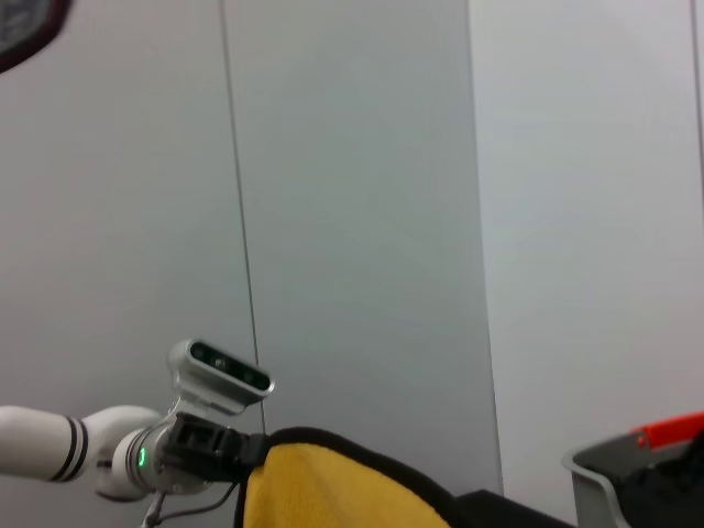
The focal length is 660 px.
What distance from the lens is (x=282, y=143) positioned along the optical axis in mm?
908

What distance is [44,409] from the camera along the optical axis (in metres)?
0.79

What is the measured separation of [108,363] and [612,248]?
0.65m

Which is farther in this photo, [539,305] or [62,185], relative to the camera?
[539,305]

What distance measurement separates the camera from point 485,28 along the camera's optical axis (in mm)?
1010

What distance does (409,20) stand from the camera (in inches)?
38.71

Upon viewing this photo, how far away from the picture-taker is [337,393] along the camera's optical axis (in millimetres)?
939

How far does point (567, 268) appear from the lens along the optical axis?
0.93m

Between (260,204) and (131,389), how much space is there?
28.8 cm

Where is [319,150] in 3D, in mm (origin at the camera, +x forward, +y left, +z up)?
(927, 56, 161)

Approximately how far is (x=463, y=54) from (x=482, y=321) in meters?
0.41

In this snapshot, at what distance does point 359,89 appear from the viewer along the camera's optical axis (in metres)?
0.95

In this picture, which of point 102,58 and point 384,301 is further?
point 384,301

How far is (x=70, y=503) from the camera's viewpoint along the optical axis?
31.74 inches

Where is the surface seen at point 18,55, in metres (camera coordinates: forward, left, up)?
(0.304, 0.154, 0.095)

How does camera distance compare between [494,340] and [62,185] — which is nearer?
[62,185]

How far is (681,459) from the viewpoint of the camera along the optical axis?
0.61 meters

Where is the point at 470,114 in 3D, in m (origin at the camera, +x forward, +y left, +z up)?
(1.023, -0.169, 0.231)

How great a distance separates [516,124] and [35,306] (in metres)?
0.69

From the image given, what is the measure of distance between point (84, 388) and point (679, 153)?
0.76 meters

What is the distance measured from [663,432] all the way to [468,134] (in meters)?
0.54
